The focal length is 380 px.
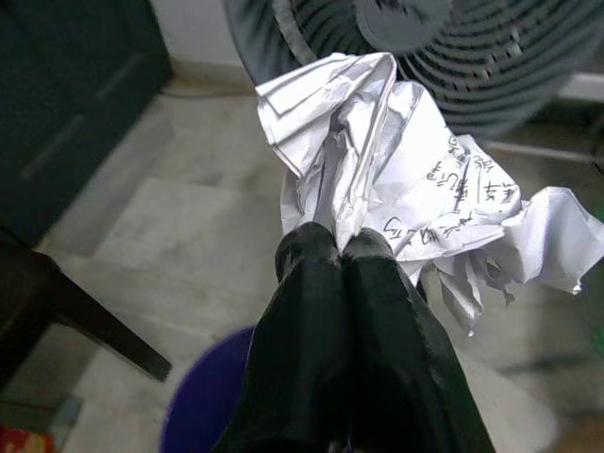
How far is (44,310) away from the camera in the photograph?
439 mm

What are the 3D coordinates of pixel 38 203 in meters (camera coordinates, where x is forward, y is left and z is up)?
(0.910, 0.625, 0.050)

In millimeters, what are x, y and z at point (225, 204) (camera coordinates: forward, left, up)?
(969, 192, 50)

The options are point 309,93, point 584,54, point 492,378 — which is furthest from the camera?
point 492,378

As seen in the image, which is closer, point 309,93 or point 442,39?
point 309,93

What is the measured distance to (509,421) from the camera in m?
0.692

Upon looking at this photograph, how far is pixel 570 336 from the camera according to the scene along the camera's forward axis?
0.789m

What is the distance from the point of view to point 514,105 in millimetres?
280

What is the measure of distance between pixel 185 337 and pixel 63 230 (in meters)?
0.445

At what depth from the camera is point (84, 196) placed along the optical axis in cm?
101.5

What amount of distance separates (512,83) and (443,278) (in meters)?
0.211

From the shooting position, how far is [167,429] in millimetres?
443

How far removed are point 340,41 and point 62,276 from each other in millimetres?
408

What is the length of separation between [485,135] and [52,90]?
96.3 centimetres

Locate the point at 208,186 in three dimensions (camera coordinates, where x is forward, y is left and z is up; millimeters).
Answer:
(1004, 244, 99)

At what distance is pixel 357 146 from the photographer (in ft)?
0.333

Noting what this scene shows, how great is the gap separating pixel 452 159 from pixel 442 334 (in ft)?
0.260

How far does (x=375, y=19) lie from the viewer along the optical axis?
257mm

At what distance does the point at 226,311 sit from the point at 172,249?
0.685ft

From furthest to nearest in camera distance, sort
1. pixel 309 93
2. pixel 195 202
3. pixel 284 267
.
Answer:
pixel 195 202, pixel 309 93, pixel 284 267

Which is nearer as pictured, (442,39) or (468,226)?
(468,226)

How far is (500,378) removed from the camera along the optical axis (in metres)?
0.739

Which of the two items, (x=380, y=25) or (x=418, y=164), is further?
(x=380, y=25)
